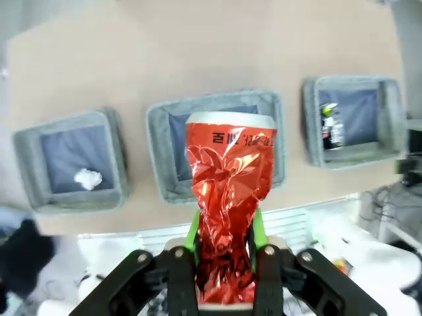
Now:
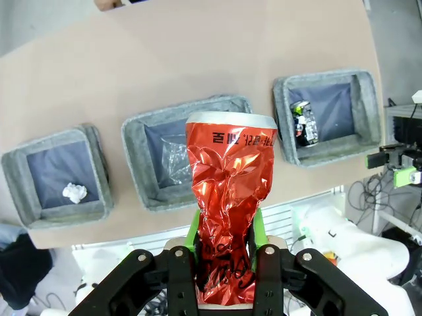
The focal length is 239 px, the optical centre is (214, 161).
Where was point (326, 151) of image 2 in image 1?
[349, 155]
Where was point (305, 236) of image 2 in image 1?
[317, 240]
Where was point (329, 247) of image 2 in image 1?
[341, 254]
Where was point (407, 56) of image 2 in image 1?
out of view
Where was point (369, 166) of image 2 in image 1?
[397, 172]
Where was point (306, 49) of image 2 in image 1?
[336, 52]
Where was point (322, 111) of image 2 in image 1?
[349, 115]
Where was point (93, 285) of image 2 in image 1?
[97, 276]
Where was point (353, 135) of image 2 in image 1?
[375, 143]
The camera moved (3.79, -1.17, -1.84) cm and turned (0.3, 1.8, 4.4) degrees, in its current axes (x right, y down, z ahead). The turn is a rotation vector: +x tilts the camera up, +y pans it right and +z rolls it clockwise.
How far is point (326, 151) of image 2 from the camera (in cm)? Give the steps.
In image 1: (349, 155)
Lens distortion: too large to triangulate
Estimated depth ≈ 61.2 cm
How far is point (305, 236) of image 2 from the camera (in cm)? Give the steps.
In image 1: (317, 240)
Lens distortion: too large to triangulate
Estimated depth ≈ 81.1 cm
